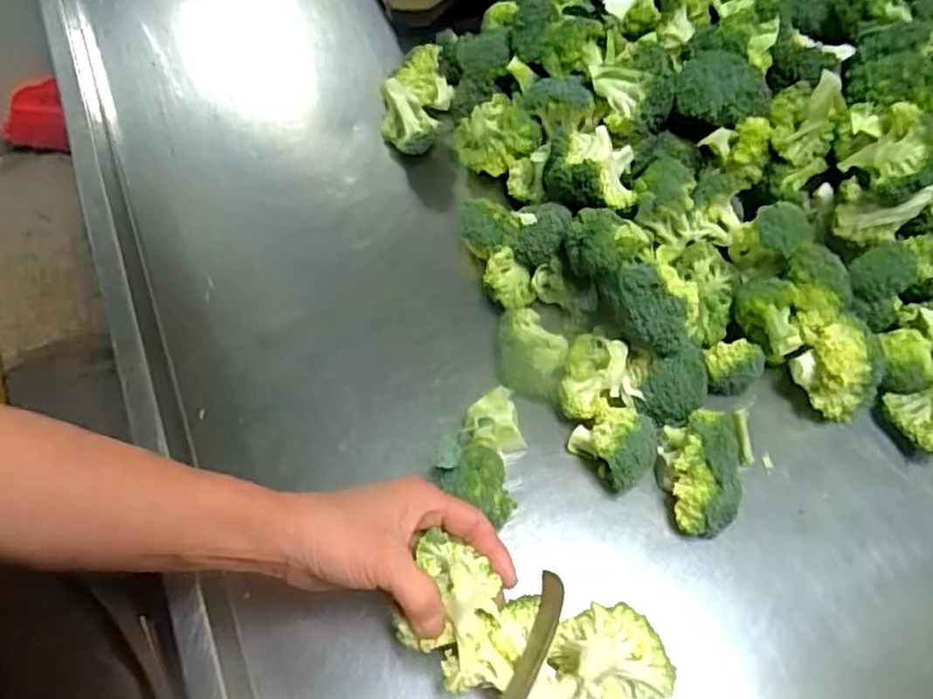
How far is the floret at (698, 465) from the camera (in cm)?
46.9
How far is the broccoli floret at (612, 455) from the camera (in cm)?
48.2
